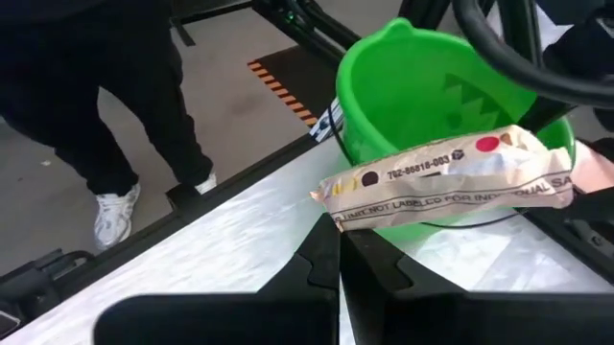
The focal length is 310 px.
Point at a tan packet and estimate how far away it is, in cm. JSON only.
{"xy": [451, 177], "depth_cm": 8.5}
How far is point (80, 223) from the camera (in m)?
1.046
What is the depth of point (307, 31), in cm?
47.0
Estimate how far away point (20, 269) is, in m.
0.208
